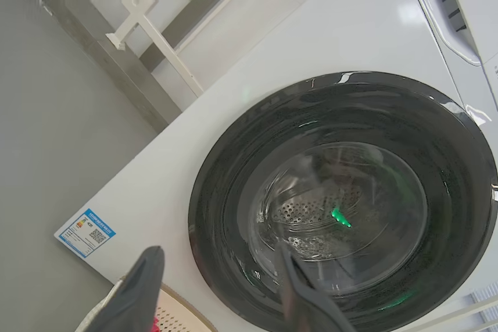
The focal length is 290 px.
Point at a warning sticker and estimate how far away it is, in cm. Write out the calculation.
Location: (86, 234)
Edges: (74, 221), (97, 246)
Span in pixels = sqrt((97 - 74)**2 + (246 - 221)**2) = 34 px
Actual span ~ 6.3 cm
Depth = focal length * actual span / span in pixels = 290 * 6.3 / 34 = 53.7 cm
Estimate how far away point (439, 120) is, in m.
0.344
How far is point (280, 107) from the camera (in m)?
0.361
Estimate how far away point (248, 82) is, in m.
0.386
